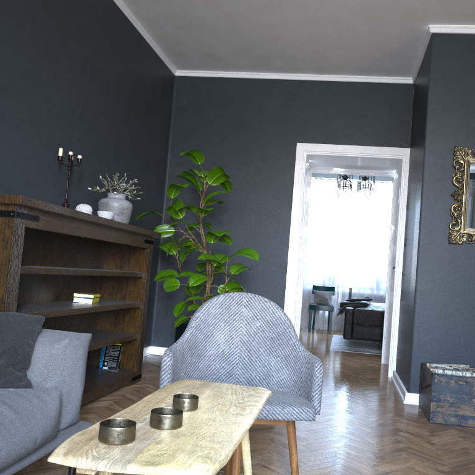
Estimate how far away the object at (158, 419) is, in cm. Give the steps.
Opposite edges: (98, 439), (198, 402)
True size ≈ 23.9 cm
Size in pixels = sqrt((198 - 98)^2 + (439 - 402)^2) = 107 px
Focal length ≈ 550 px
Distance = focal length * true size / size in pixels = 550 * 23.9 / 107 = 122.9 cm
